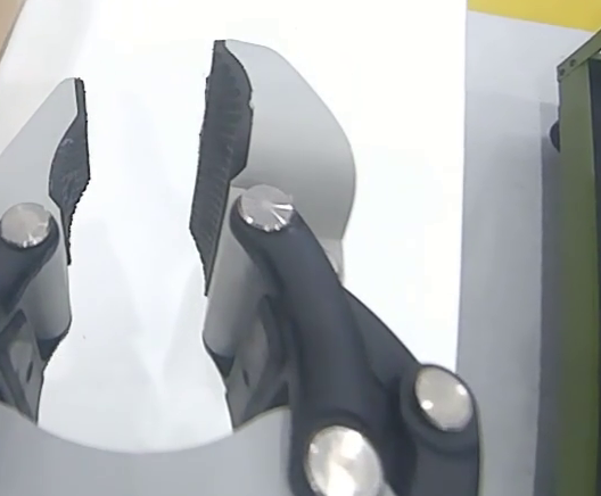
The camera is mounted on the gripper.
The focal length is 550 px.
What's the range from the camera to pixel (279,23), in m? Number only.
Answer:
0.28
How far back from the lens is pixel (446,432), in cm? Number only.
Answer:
8
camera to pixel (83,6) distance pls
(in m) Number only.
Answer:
0.26
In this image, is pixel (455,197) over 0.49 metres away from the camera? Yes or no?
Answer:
No.
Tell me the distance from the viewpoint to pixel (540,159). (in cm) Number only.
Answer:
97
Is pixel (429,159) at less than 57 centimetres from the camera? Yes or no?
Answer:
Yes.
